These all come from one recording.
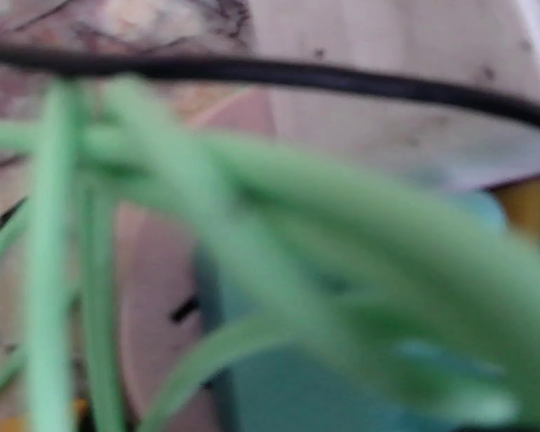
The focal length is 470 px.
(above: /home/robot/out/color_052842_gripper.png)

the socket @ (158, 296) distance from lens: 9 centimeters
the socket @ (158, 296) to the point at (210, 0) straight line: 9 centimeters
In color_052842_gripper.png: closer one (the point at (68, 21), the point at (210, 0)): the point at (68, 21)
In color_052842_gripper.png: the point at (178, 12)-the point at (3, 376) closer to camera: the point at (3, 376)
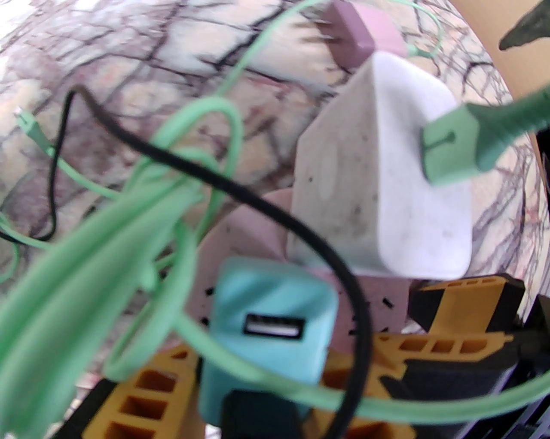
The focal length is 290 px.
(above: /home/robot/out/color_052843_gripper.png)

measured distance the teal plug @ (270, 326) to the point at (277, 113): 11 centimeters
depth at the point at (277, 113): 14 centimeters
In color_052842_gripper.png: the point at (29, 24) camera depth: 10 centimeters
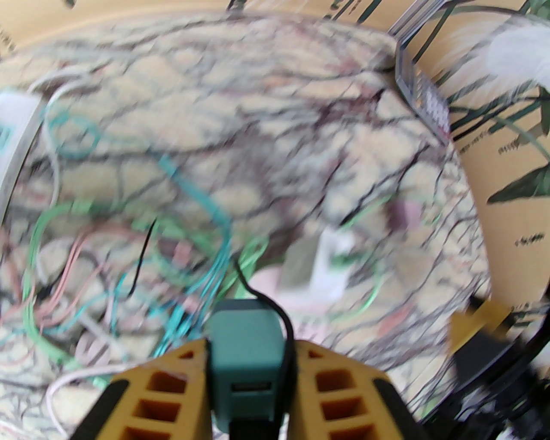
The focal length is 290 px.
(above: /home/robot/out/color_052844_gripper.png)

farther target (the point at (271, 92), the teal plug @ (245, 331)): the point at (271, 92)
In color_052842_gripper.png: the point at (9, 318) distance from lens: 9 centimeters
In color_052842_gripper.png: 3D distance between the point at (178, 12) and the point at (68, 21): 3 centimeters
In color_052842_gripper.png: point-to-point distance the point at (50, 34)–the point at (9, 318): 7 centimeters
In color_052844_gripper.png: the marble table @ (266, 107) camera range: 33 centimeters
